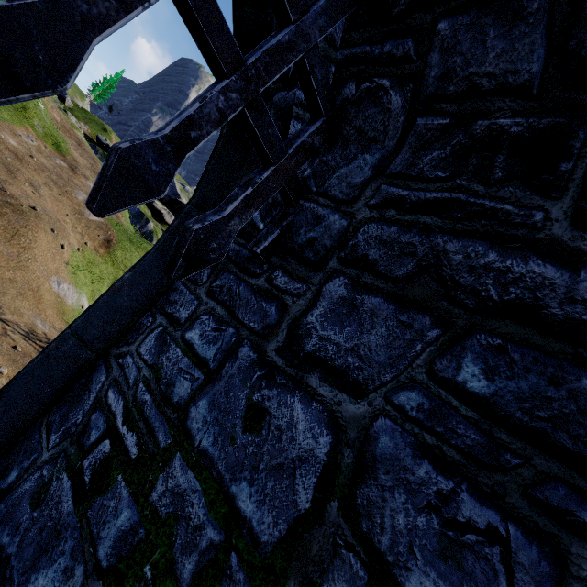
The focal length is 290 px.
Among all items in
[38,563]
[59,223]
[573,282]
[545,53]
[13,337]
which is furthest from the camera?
[59,223]

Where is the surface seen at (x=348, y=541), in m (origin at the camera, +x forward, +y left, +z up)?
(1.07, -0.20, -0.91)

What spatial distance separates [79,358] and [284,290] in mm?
1786

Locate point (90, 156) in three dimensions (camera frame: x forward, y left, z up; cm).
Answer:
(3519, 2436, 1644)

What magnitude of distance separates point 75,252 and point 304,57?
741 inches

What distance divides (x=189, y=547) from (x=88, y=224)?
24.8 meters

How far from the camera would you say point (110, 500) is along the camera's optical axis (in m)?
1.59

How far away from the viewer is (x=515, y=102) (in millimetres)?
1260

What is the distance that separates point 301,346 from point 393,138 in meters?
1.29

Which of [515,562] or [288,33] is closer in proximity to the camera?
[515,562]

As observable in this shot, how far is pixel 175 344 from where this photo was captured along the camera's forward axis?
6.89 feet

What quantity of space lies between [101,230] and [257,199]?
2454cm

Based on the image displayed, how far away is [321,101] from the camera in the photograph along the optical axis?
6.14ft

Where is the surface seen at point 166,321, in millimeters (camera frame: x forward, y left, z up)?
(2305, 997, -220)

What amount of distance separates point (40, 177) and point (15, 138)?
3725 millimetres

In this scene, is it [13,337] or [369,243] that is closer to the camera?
[369,243]

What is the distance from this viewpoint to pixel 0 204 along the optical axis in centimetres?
1245

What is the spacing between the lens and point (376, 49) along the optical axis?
171 centimetres

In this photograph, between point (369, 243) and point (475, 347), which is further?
point (369, 243)

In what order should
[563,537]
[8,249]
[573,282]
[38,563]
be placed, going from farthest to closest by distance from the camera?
[8,249] > [38,563] > [573,282] > [563,537]

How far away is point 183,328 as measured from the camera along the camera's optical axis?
2164 mm

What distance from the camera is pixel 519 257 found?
117cm

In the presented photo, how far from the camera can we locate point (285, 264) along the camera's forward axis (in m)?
1.98
